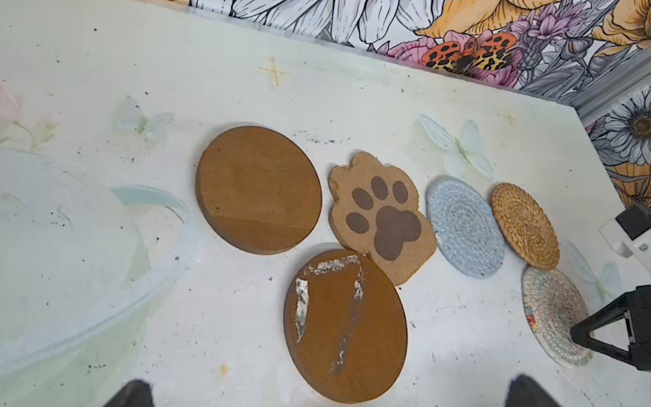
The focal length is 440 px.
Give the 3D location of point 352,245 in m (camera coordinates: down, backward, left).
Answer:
(0.033, -0.399, -0.024)

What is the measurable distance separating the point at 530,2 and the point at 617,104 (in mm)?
338

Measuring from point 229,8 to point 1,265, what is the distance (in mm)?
316

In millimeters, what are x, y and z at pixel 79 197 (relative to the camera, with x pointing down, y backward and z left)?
(-6, -306, 170)

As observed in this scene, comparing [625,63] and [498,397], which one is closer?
[498,397]

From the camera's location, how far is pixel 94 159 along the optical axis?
32.1cm

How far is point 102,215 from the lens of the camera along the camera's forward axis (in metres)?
0.31

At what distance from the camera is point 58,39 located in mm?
346

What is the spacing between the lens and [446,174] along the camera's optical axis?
0.51 m

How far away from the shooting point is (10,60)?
321 mm

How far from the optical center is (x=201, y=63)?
1.332ft

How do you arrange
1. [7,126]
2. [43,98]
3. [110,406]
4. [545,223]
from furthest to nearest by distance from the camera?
[545,223]
[43,98]
[7,126]
[110,406]

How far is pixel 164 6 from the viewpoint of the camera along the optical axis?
1.350ft

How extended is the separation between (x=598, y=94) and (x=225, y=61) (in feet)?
2.22

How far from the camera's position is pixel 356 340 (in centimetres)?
35.7

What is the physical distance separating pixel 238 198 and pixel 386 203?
0.513 ft

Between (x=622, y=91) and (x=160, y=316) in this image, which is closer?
(x=160, y=316)

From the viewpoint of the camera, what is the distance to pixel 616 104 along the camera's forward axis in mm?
752

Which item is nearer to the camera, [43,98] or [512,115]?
[43,98]

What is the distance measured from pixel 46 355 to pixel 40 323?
1.8 cm

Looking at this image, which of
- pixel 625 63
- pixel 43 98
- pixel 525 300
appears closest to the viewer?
pixel 43 98

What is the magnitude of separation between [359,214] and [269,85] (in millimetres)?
152

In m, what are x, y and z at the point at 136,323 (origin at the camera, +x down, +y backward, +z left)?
(0.071, -0.293, 0.122)
